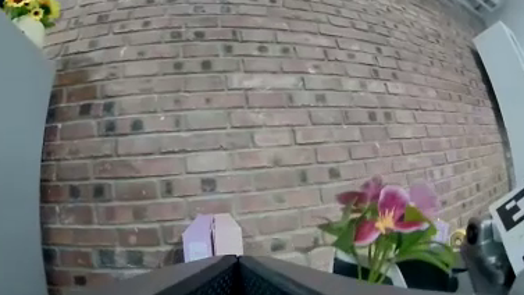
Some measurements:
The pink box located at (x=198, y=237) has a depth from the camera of 10.7 in.
